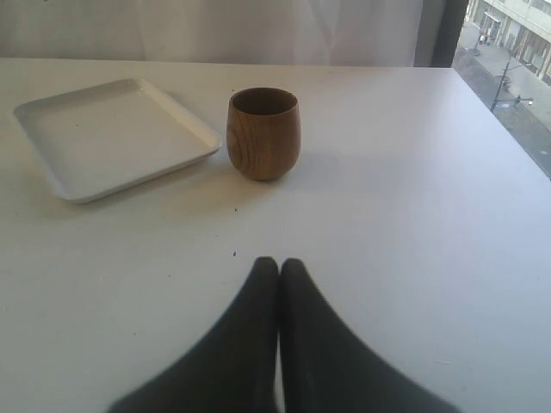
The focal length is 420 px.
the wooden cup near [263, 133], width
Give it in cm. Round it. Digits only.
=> 8
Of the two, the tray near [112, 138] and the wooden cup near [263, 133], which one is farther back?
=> tray
